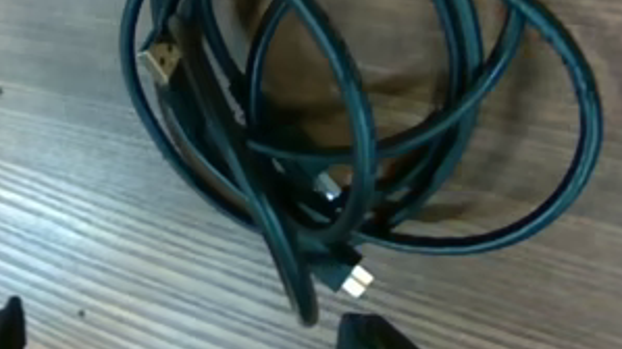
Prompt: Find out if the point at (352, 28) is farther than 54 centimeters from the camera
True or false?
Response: False

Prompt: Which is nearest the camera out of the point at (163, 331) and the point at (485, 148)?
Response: The point at (485, 148)

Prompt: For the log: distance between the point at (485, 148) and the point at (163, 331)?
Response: ~15.8 centimeters

